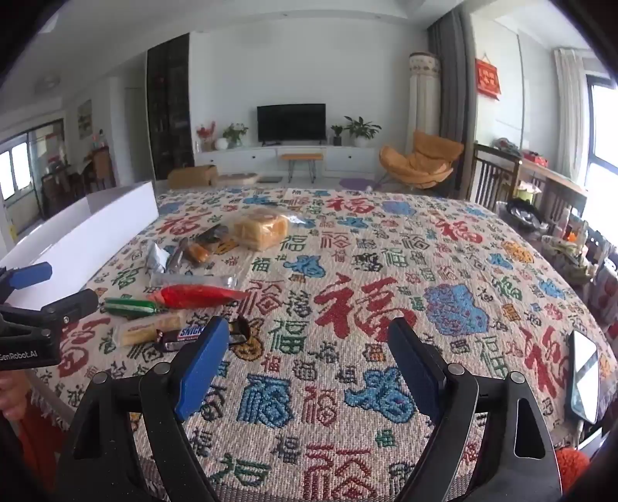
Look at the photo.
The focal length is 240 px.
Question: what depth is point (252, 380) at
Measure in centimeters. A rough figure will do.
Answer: 19 centimeters

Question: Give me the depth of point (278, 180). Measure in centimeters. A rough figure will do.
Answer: 268 centimeters

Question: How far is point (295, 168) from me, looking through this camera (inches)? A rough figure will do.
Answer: 106 inches

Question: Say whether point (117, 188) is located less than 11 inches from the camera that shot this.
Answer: no

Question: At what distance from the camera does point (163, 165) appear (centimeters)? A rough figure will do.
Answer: 288 centimeters

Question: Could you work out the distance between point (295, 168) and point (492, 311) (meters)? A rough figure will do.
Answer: 2.72 meters

